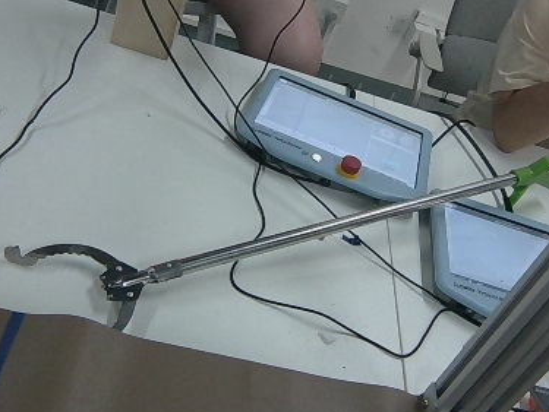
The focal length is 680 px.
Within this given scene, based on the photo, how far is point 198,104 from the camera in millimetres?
1045

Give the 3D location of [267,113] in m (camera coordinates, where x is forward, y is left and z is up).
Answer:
(1.030, 0.011, 0.141)

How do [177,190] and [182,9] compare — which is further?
[182,9]

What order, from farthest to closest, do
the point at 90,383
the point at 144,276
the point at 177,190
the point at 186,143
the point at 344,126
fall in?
the point at 344,126 → the point at 186,143 → the point at 177,190 → the point at 144,276 → the point at 90,383

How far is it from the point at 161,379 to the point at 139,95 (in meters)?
0.542

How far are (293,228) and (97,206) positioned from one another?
252 mm

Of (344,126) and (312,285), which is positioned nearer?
(312,285)

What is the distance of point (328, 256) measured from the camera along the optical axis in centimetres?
90.1

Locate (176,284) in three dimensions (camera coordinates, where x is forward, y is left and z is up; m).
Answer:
(0.792, 0.111, -0.088)

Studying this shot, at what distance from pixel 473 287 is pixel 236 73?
20.59 inches

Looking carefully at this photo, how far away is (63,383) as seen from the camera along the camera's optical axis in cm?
55.3

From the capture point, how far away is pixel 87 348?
0.579 metres

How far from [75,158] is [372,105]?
506mm

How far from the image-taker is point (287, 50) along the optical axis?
50.25 inches

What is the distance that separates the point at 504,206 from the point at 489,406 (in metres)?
0.550

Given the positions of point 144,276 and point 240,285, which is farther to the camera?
point 240,285

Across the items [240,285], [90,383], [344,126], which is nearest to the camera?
[90,383]

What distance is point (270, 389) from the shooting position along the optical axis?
1.978ft

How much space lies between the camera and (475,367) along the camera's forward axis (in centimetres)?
57.0

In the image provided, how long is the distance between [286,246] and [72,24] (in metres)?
0.541

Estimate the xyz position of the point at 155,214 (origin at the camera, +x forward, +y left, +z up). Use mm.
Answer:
(860, 146, -9)

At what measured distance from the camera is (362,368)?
78.7 cm

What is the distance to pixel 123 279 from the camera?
74.4 centimetres
